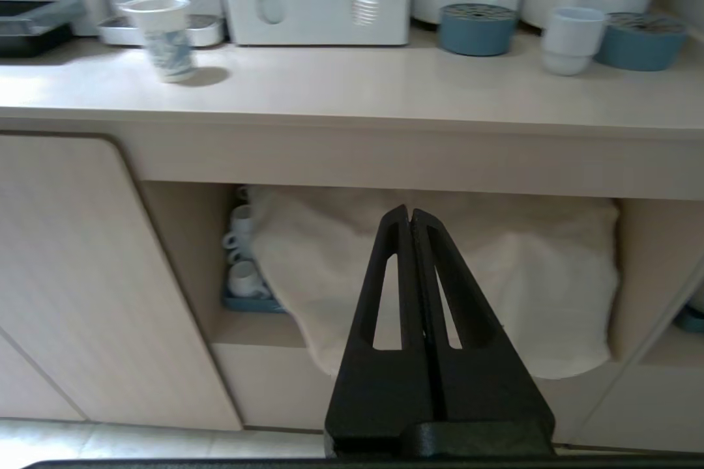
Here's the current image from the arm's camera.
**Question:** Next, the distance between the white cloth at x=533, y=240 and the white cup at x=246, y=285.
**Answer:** 0.557 m.

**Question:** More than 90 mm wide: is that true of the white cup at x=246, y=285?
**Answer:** No.

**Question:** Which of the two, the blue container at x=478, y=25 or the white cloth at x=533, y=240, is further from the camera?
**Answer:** The white cloth.

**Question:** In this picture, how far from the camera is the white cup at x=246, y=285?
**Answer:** 0.859 m.

